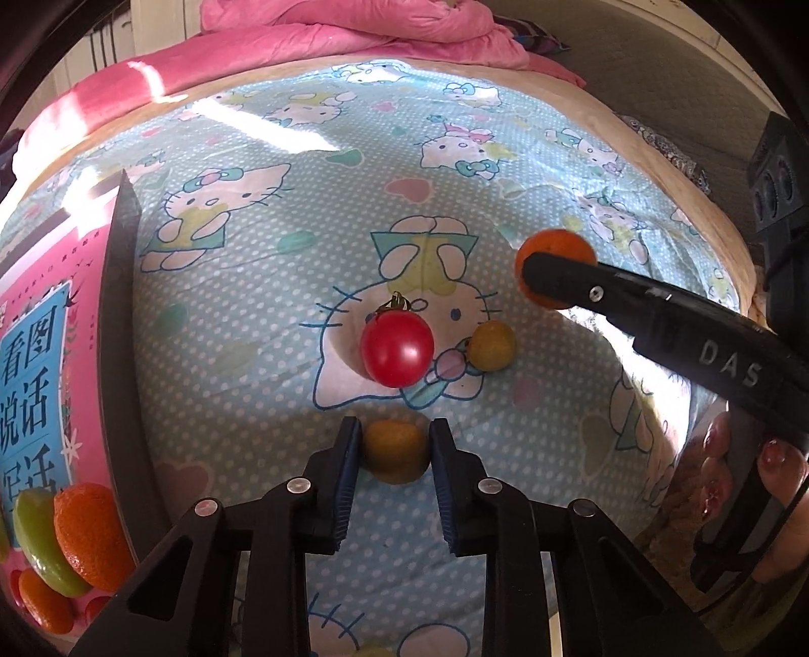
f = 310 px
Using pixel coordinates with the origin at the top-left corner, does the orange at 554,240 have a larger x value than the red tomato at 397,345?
yes
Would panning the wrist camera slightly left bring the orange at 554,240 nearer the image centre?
no
